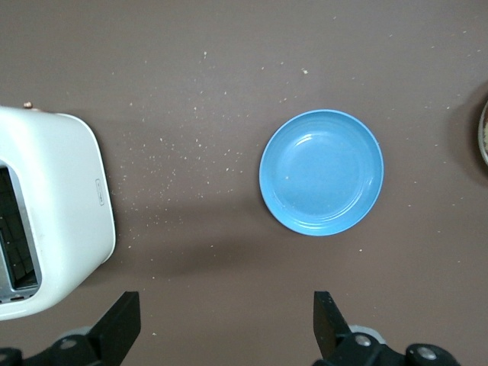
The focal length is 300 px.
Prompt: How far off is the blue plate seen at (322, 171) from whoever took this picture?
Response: Roughly 48 cm.

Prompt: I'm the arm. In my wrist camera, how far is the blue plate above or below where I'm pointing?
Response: Up by 6 cm.

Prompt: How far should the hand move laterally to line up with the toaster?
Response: Left by 19 cm.

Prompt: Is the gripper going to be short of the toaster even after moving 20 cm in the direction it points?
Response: No.

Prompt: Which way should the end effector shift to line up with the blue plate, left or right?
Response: Right.

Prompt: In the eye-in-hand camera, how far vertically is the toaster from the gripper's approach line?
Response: Up by 2 cm.

